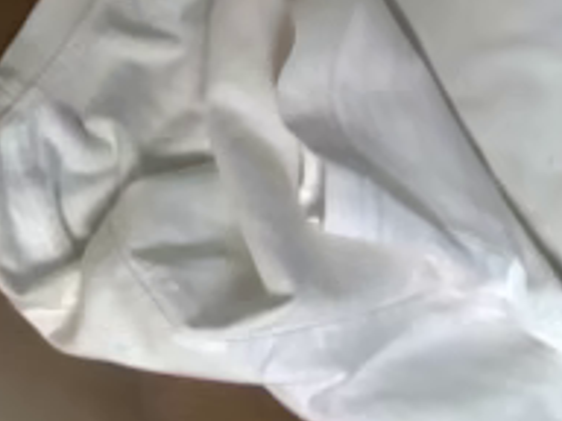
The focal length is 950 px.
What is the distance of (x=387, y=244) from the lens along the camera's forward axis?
31.6 centimetres

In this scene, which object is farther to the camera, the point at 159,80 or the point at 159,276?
the point at 159,80

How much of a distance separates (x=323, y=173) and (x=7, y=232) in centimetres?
10.1

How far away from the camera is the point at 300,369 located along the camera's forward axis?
0.315 metres

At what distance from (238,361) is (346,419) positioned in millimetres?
53

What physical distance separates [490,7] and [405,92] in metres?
0.062

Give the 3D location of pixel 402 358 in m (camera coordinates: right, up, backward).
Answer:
(0.039, -0.051, -0.346)

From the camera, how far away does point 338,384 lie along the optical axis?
0.332 m

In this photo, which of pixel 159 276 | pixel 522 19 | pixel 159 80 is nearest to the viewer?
pixel 159 276

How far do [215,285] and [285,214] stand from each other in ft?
0.101

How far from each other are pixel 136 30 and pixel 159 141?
0.132ft

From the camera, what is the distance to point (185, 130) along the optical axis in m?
0.328

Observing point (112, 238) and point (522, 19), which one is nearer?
point (112, 238)

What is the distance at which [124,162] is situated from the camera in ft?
1.037

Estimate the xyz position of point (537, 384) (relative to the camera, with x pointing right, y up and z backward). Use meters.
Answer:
(0.089, -0.063, -0.377)

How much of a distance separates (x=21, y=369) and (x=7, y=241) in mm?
56

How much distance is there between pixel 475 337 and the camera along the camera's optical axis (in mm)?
366

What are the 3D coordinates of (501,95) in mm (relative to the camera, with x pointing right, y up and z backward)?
(76, 42, -371)

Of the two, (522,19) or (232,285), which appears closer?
(232,285)

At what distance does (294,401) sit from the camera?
0.330 metres

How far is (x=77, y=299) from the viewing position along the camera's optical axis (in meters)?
0.302

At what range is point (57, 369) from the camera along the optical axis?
0.331 m

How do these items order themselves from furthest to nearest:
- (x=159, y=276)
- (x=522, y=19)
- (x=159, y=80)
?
(x=522, y=19) > (x=159, y=80) > (x=159, y=276)
